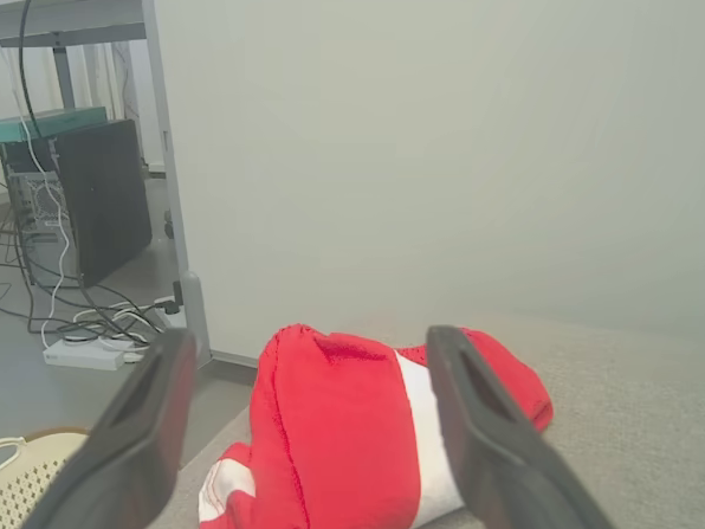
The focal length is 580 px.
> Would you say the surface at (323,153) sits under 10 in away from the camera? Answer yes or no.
No
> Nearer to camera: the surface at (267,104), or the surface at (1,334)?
surface at (267,104)
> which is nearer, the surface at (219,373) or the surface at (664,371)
surface at (664,371)
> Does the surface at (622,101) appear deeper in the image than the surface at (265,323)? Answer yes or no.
No
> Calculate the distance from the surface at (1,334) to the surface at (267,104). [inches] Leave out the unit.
40.6
